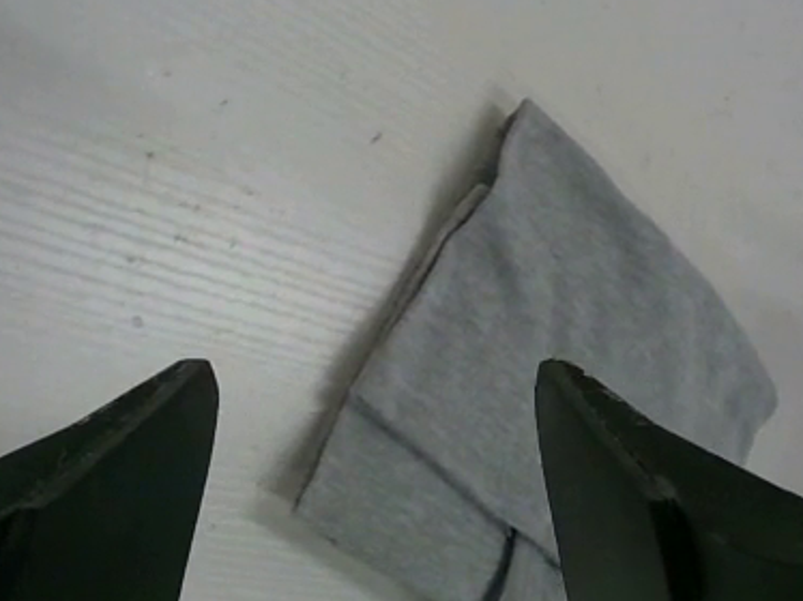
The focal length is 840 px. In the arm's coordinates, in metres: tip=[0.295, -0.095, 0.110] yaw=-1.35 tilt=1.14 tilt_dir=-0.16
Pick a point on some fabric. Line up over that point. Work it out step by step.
Fabric: at (546, 265)
Where the gripper would land: (149, 383)
Gap right in the picture ≈ 0.140 m
Gap up in the picture ≈ 0.043 m
Picture right, in the arm's axes = (cos(yaw), sin(yaw)) = (cos(-1.35), sin(-1.35)) = (0.219, -0.976)
Picture up, in the arm's axes = (-sin(yaw), cos(yaw)) = (0.976, 0.219)
Move = gap right * picture right + gap up * picture up = 0.140 * (0.219, -0.976) + 0.043 * (0.976, 0.219) = (0.073, -0.127) m
Target = tip + move = (0.295, -0.095) + (0.073, -0.127) = (0.368, -0.222) m
Length of the move = sqrt(0.073^2 + (-0.127)^2) = 0.146 m
Lined up before moving (within 0.02 m)? 0.146 >= 0.02, so no
